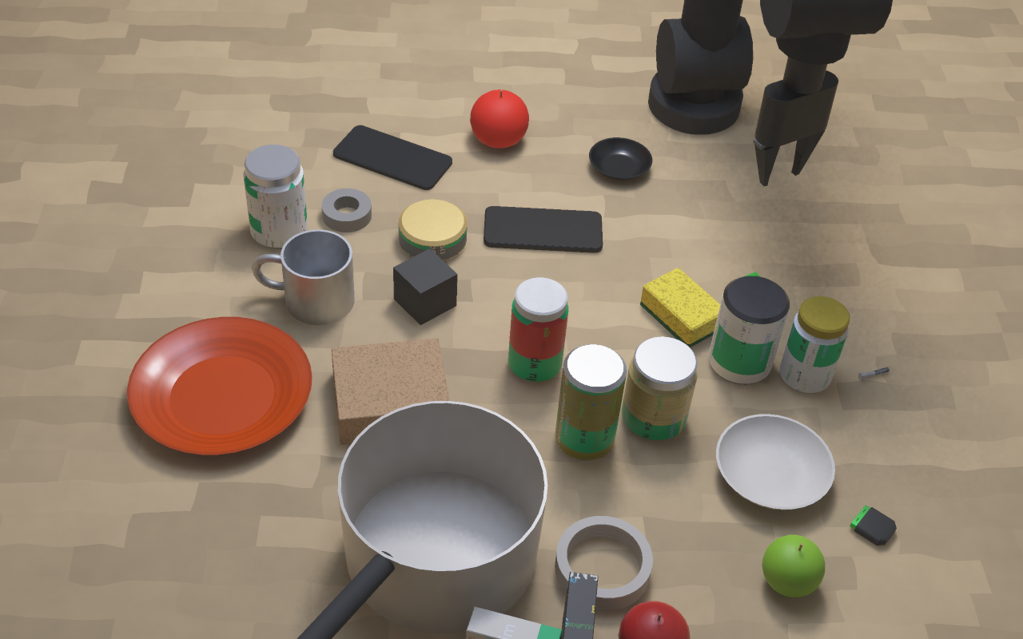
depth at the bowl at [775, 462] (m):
1.43
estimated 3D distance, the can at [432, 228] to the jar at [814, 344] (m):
0.48
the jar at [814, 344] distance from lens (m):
1.44
